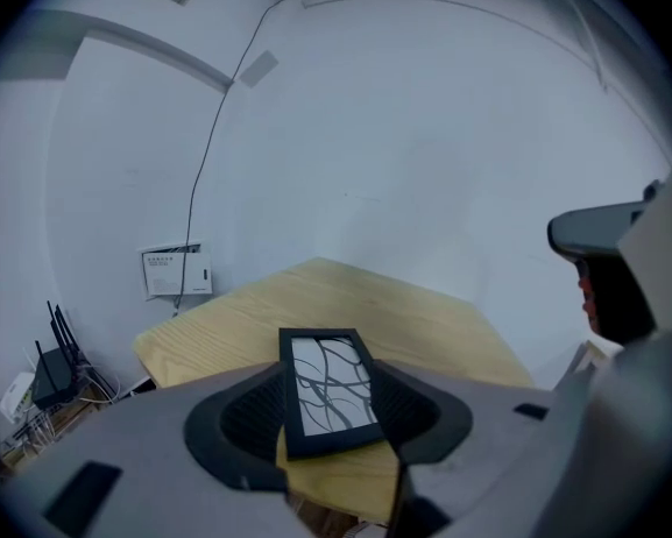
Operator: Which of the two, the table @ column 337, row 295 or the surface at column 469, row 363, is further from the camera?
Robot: the table @ column 337, row 295
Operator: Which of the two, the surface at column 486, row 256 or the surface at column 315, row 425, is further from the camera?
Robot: the surface at column 486, row 256
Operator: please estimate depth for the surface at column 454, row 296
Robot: about 22 in
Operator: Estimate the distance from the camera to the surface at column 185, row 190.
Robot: about 22 in
